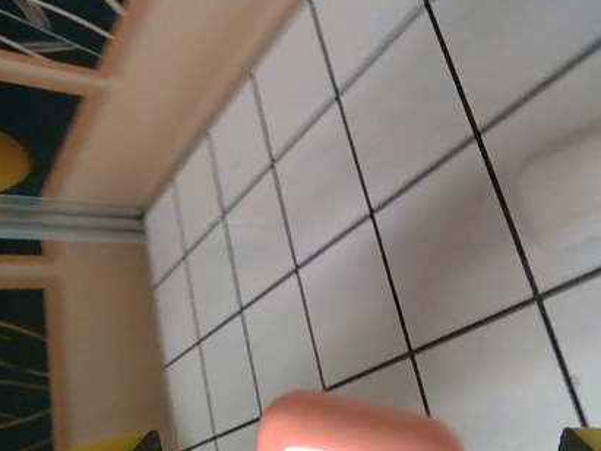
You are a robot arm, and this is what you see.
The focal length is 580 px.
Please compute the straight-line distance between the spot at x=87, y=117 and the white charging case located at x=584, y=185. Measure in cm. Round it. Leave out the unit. 53
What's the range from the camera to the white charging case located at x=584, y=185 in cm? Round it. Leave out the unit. 25
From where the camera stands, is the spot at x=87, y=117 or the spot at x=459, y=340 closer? spot at x=459, y=340
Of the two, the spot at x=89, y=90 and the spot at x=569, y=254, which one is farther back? spot at x=89, y=90
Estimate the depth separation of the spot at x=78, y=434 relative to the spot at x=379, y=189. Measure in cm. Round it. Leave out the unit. 29
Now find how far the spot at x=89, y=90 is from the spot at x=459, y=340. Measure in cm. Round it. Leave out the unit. 45
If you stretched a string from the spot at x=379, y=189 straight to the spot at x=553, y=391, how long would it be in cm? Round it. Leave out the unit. 18
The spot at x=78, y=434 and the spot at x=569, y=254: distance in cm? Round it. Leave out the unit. 62
